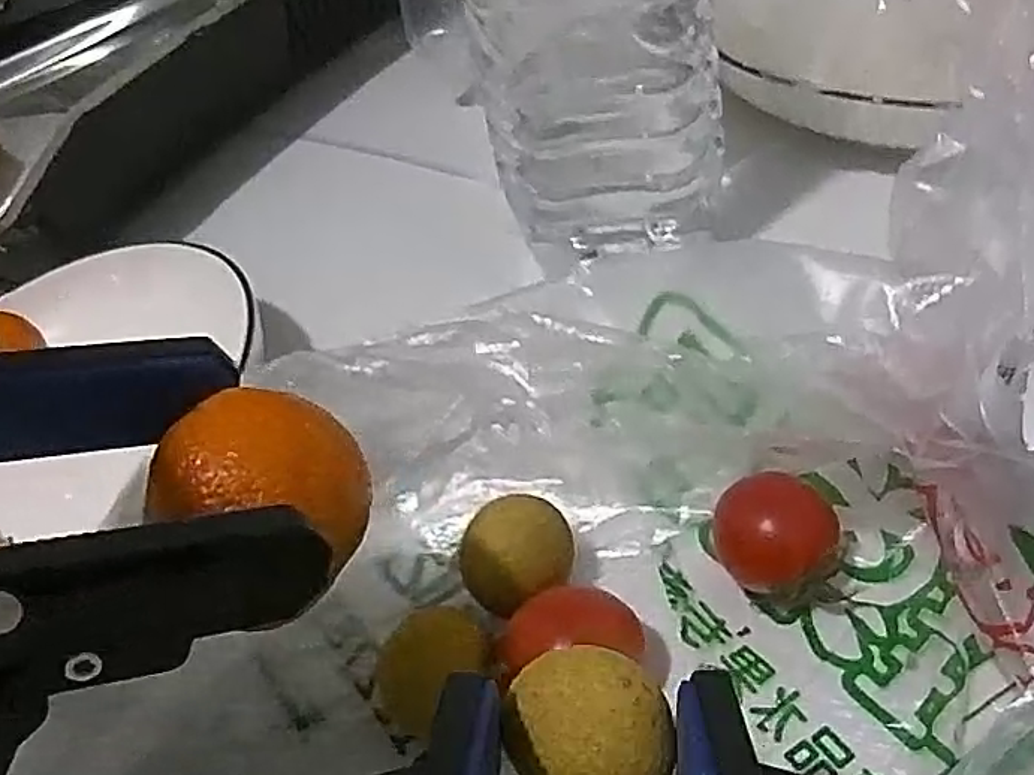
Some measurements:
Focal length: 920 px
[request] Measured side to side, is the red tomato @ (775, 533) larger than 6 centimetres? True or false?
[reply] false
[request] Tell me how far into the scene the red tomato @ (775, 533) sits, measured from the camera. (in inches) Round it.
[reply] 7 inches
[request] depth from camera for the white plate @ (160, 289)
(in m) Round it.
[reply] 0.29 metres
